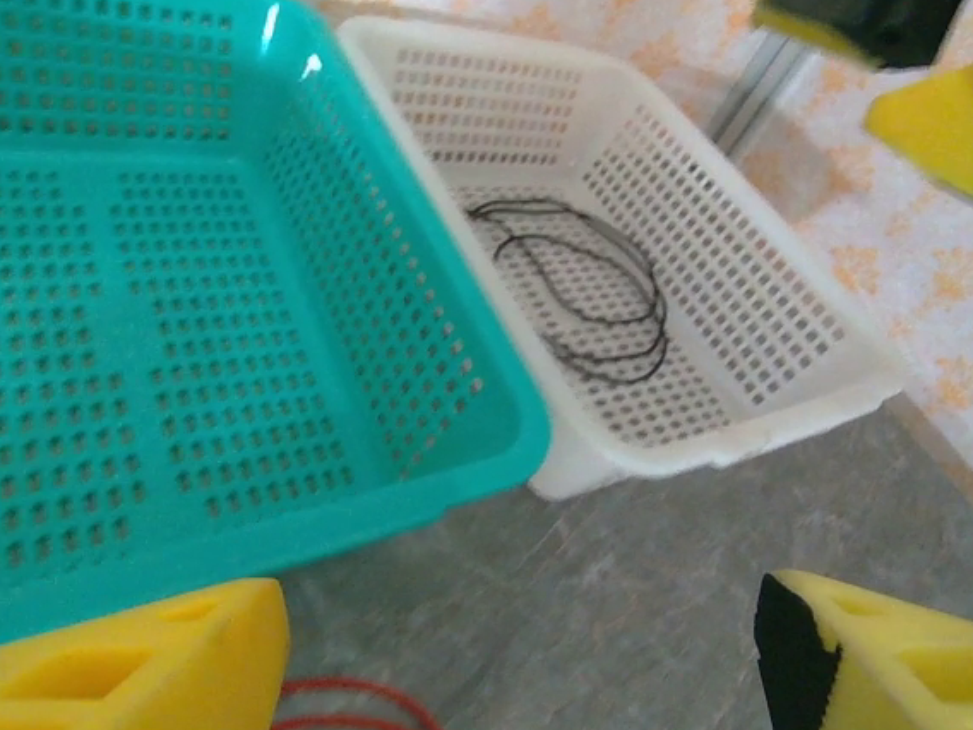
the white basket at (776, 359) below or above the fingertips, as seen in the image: Above
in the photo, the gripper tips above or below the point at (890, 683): Above
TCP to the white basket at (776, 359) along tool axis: 13.8 inches
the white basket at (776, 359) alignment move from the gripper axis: 6.9 inches right, 5.1 inches down
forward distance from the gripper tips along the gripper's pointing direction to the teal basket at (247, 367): 9.7 inches
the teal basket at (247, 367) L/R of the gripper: Left
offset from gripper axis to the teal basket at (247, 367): 5.7 inches left, 3.4 inches down
